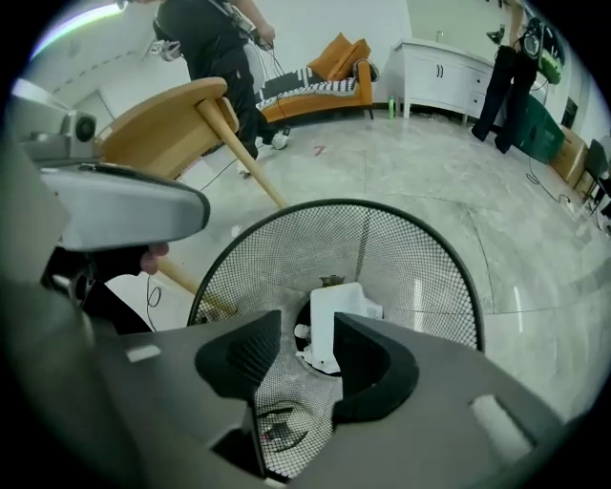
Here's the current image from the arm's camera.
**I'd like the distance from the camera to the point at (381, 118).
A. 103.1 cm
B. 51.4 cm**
A

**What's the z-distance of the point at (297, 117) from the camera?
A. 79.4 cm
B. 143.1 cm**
B

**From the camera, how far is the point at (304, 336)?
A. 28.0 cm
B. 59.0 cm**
A

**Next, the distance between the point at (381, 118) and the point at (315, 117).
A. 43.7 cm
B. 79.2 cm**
B

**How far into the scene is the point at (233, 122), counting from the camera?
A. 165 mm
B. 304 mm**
B

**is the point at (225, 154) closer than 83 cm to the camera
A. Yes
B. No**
B

